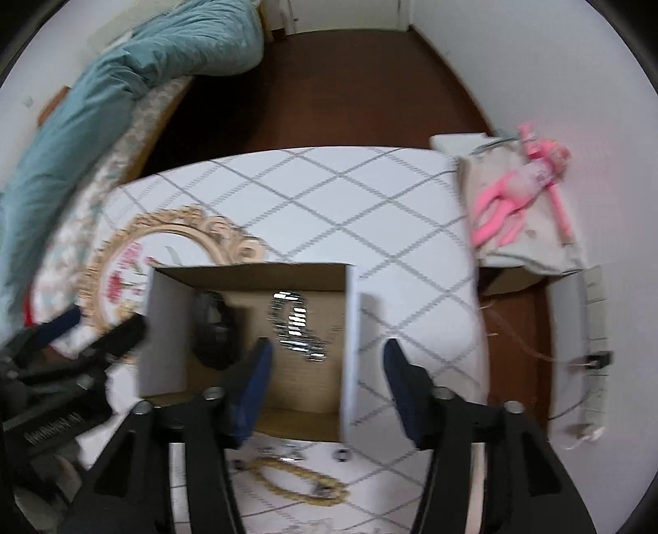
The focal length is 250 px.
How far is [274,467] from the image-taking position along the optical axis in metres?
0.191

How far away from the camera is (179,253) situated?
0.262 meters

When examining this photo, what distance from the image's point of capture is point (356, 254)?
24.0 cm

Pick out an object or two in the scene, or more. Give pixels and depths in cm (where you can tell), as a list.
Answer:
- open cardboard box (165, 312): 19.8 cm
- pink plush toy (522, 185): 45.1 cm
- silver chain (294, 325)
- table (329, 193): 26.1 cm
- gold rope bracelet (298, 483)
- black watch (216, 333): 18.8 cm

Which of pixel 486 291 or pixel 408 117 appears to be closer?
pixel 486 291

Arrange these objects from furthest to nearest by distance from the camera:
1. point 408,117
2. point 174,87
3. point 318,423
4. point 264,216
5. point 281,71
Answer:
point 281,71, point 408,117, point 174,87, point 264,216, point 318,423

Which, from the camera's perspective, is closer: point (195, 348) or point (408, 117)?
point (195, 348)

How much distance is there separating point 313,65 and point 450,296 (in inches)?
56.00

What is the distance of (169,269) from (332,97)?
1.081 meters

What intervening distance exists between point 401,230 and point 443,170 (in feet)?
0.338

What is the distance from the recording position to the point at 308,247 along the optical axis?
0.246m

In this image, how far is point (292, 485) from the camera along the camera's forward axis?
0.184m

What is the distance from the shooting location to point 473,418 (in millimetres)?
63

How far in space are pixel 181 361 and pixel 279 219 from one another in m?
0.179

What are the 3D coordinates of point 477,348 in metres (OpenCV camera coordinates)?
(0.142, 0.066, 0.204)

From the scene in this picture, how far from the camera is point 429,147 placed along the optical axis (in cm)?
79.6

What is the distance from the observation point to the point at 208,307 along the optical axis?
182mm

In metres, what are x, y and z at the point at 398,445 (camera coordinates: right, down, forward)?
(0.065, 0.150, 0.188)
